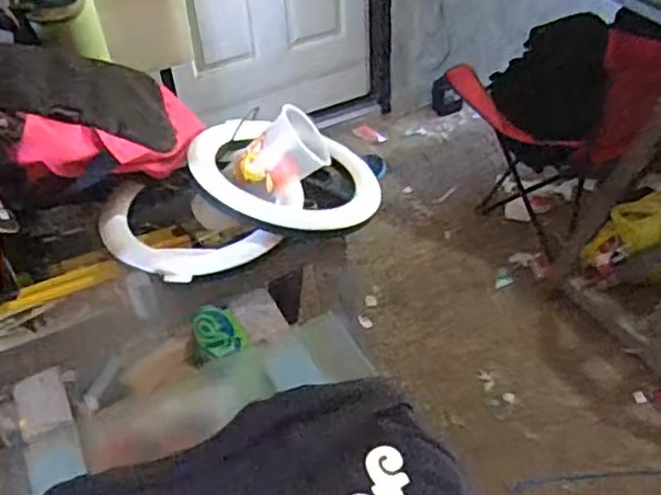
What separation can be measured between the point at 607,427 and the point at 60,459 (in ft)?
4.749

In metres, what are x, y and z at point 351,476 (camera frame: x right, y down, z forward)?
(0.019, 0.210, 0.641)

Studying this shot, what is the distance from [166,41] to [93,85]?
0.400 m

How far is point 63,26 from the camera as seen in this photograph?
1.039 m

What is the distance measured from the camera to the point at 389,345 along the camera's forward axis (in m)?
1.985

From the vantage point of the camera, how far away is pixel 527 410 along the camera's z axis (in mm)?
1731

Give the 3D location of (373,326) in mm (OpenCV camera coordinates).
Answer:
(125, 230, 2028)

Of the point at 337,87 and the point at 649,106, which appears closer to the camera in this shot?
the point at 649,106

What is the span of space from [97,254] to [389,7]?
6.549 feet

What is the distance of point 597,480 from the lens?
59.97 inches

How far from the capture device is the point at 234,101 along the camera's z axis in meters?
2.601

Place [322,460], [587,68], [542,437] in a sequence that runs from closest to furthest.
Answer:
[322,460]
[542,437]
[587,68]

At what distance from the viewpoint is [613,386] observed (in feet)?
5.827

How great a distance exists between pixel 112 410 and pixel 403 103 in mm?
1710

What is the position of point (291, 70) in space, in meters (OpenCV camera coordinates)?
(-0.148, -0.670, 2.663)

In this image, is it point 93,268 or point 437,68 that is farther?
point 437,68

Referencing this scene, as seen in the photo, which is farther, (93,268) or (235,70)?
(235,70)

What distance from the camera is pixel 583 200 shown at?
1.911 m

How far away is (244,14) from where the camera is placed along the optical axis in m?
2.493

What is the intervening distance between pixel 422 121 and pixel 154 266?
6.995 feet

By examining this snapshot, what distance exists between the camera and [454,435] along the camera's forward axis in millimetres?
1844

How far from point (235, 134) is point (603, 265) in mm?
1408

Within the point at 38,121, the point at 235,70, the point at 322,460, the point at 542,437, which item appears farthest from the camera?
the point at 235,70
